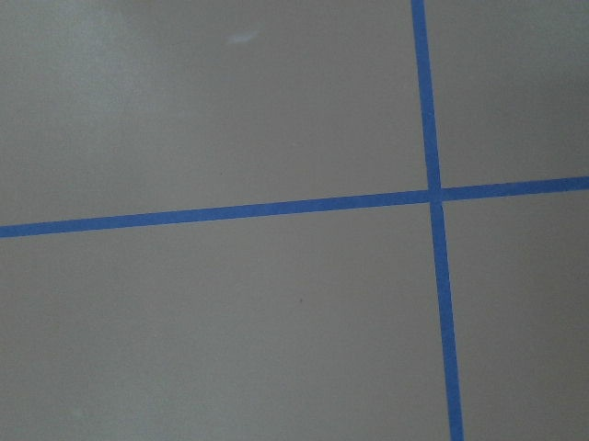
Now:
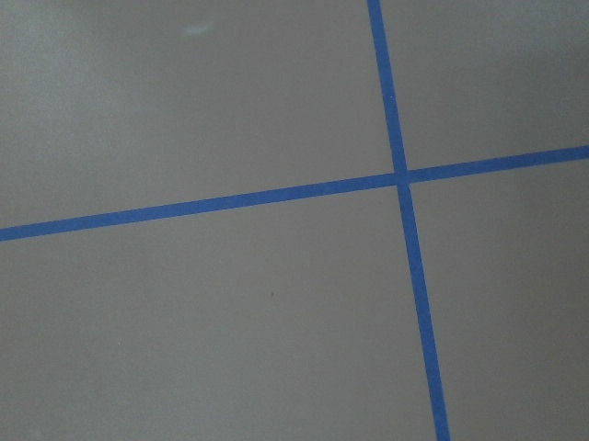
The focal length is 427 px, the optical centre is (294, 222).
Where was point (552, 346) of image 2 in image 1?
[573, 370]
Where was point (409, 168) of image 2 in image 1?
[442, 186]
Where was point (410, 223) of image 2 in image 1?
[441, 240]
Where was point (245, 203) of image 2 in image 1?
[280, 211]
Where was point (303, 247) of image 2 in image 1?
[333, 257]
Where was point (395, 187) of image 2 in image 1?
[428, 204]
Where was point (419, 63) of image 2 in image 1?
[460, 82]
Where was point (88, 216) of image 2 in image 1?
[132, 214]
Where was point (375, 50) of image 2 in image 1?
[416, 67]
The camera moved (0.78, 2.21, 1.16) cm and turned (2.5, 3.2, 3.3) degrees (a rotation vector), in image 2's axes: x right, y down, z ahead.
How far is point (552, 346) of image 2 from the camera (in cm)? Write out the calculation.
In image 1: (573, 370)
Lens distortion: small
With the camera's turn undone = (573, 370) rotated by (-2.5, -3.2, -3.3) degrees = (552, 370)
Shift in y = 370 - 346 = 24 px
Pixels from centre = 370 - 222 = 148 px
Depth = (focal length · move down - pixels from centre · move ahead) / shift = (427 · 2.21 - 148 · 1.16) / 24 = (943.67 - 171.68) / 24 = 771.99 / 24 = 32.2 cm
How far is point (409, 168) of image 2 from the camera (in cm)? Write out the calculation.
In image 1: (442, 186)
Lens distortion: small
With the camera's turn undone = (442, 186) rotated by (-2.5, -3.2, -3.3) degrees = (414, 198)
Shift in y = 198 - 168 = 30 px
Pixels from centre = 198 - 222 = -24 px
Depth = (focal length · move down - pixels from centre · move ahead) / shift = (427 · 2.21 - (-24) · 1.16) / 30 = (943.67 - (-27.84)) / 30 = 971.51 / 30 = 32.4 cm
